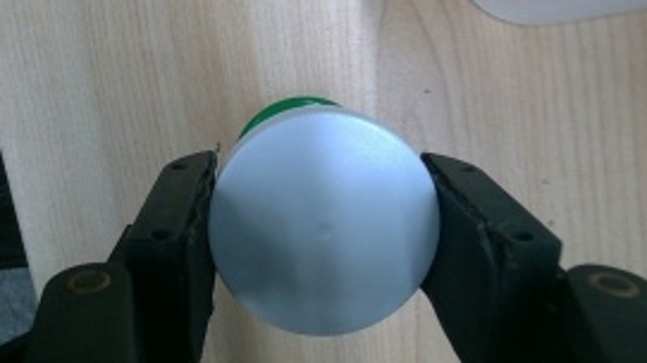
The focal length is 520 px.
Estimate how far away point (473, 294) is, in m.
0.078
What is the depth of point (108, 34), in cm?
16.2
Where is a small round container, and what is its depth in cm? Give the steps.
Pixel: (323, 211)
Edge pixels: (223, 172), (426, 274)
Size in pixels = √((426 - 223)² + (274 - 172)²) = 227 px
Real size ≈ 4.0 cm
Distance = focal length × real size / size in pixels = 520 × 4.0 / 227 = 9.2 cm
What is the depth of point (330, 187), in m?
0.088
